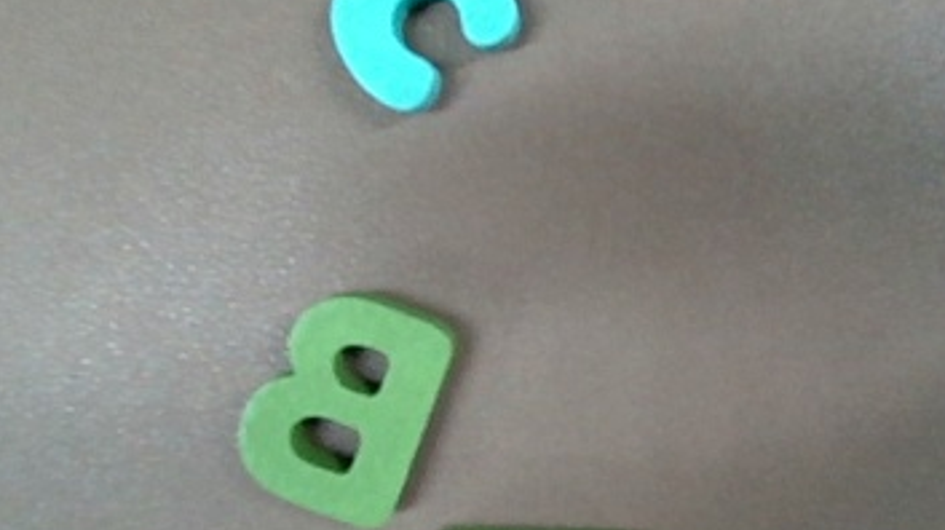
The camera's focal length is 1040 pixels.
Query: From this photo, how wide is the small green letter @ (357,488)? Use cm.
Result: 2.2 centimetres
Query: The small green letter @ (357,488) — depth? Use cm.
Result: 14.6 centimetres
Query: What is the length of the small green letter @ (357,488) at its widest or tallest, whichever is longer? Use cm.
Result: 3.2 centimetres
